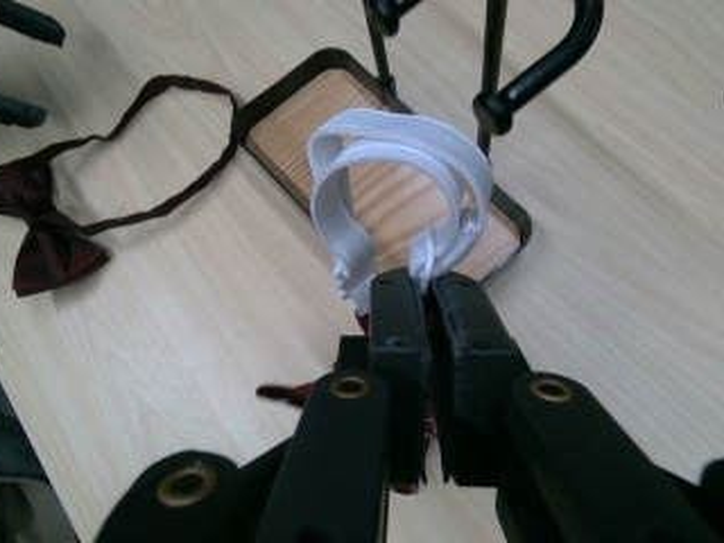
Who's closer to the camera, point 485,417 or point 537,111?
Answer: point 485,417
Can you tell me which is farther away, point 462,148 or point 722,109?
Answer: point 722,109
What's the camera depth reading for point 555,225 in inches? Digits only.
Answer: 12.5
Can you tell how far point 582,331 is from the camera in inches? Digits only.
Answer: 11.6
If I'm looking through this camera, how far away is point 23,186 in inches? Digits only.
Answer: 13.1
